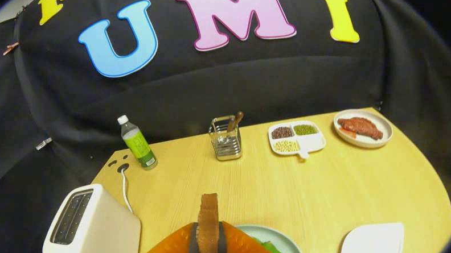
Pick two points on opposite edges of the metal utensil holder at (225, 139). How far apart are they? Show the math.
Physical size ≈ 8.1 cm
Edges: (211, 142), (240, 134)
Size in pixels = √((240 - 211)² + (142 - 134)²) = 30 px
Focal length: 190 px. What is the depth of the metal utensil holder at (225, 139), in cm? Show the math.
Distance = focal length · physical size / size in pixels = 190 · 8.1 / 30 = 51.3 cm
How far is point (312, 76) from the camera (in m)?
0.54
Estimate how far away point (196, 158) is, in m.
0.57
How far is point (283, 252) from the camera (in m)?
0.25
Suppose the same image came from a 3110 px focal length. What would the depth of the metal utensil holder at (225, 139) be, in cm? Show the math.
Distance = focal length · physical size / size in pixels = 3110 · 8.1 / 30 = 839.7 cm
